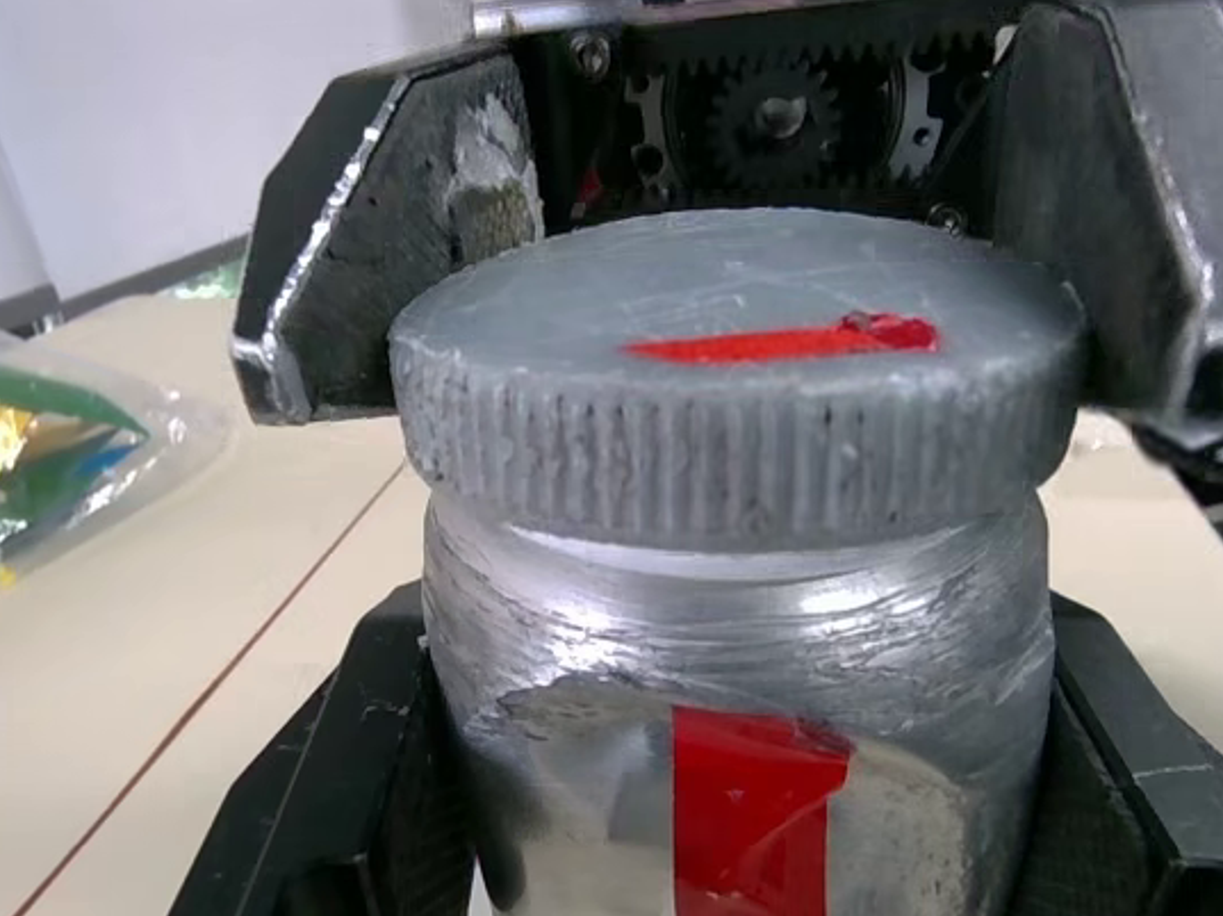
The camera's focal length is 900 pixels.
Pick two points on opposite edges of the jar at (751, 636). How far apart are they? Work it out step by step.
Real span: about 4.6 cm
Opposite edges: (429, 636), (1051, 636)
Apparent span = 1051 - 429 = 622 px
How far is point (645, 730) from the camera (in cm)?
6.0
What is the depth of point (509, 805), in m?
0.07
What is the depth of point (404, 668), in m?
0.07
